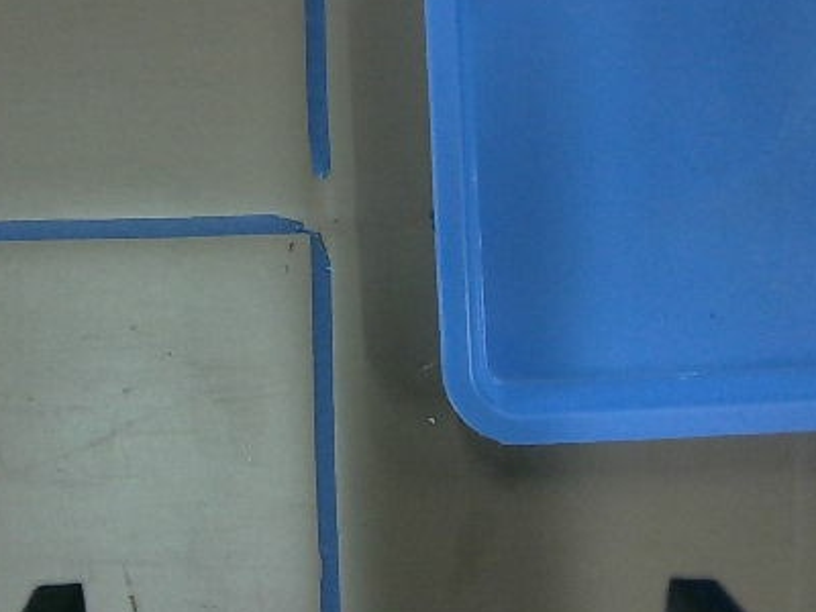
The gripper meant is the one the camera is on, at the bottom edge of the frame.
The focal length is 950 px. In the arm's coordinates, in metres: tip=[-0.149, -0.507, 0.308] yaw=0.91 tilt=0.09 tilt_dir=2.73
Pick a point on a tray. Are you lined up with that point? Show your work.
Tray: pixel (694, 60)
Spot straight below the gripper: (351, 348)
Gap right in the picture ≈ 0.171 m
Gap up in the picture ≈ 0.140 m
Picture right, in the arm's axes = (cos(yaw), sin(yaw)) = (cos(0.91), sin(0.91)) = (0.614, 0.790)
Picture up, in the arm's axes = (-sin(yaw), cos(yaw)) = (-0.790, 0.614)
Move = gap right × picture right + gap up × picture up = 0.171 × (0.614, 0.790) + 0.140 × (-0.790, 0.614) = (-0.006, 0.221) m
Target = tip + move = (-0.149, -0.507) + (-0.006, 0.221) = (-0.155, -0.286) m
Length of the move = √((-0.006)² + 0.221²) = 0.221 m
Lined up (within 0.02 m)? 0.221 ≥ 0.02, so no
